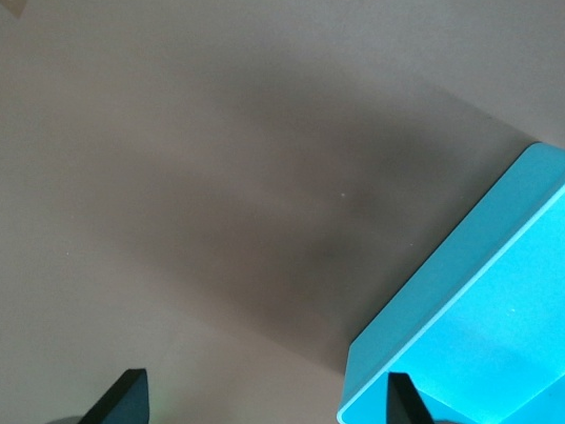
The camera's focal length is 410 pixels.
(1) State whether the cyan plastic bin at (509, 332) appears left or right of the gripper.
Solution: Right.
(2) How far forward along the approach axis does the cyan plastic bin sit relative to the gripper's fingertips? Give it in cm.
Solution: 27.5 centimeters.
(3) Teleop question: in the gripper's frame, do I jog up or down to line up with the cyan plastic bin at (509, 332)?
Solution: Down.
